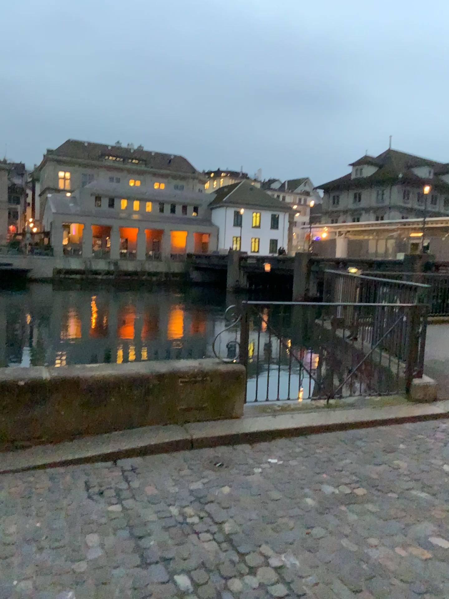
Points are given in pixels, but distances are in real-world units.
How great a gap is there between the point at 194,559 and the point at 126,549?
34cm

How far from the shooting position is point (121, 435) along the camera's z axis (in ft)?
12.9

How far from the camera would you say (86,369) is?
3.91 meters

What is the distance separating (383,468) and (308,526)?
42.9 inches

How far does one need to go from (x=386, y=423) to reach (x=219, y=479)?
2.04 meters

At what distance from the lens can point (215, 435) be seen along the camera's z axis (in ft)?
13.4

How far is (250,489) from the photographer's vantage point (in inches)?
123

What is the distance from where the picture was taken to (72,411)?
3906 mm

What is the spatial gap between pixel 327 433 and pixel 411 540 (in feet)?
5.70

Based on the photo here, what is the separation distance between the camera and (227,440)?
4051 mm

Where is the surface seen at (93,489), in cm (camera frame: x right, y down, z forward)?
(-81, 122, 307)

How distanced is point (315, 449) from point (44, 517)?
2059mm

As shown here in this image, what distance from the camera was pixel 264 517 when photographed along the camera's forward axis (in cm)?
276

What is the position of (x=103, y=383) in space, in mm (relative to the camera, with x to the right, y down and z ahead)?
(-975, 733, 4000)

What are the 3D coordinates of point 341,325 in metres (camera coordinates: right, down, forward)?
(1.18, 0.32, 4.98)

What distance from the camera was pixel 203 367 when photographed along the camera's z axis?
4297 mm

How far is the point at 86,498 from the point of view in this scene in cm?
295
